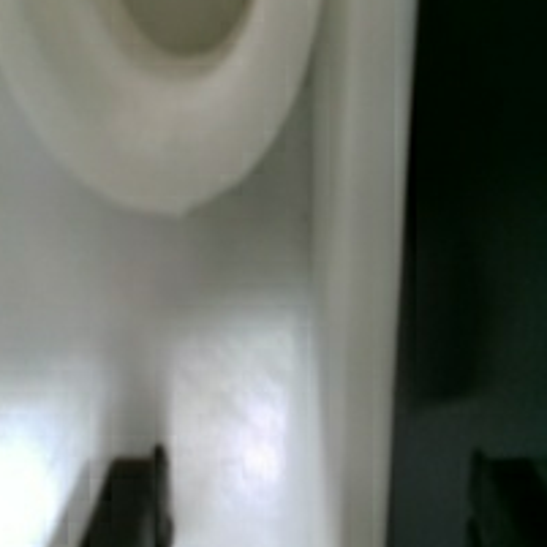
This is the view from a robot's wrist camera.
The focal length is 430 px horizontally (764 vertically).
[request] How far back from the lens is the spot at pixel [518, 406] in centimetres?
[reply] 10 cm.
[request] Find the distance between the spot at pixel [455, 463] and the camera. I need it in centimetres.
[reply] 10 cm.
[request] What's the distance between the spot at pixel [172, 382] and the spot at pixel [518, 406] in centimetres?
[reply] 8 cm.
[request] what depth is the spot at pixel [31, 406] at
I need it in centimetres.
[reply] 9 cm.
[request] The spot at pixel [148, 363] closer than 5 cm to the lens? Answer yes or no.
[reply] No.
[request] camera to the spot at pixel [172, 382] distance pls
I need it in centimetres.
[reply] 9 cm.
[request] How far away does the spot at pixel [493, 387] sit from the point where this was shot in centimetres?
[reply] 10 cm.
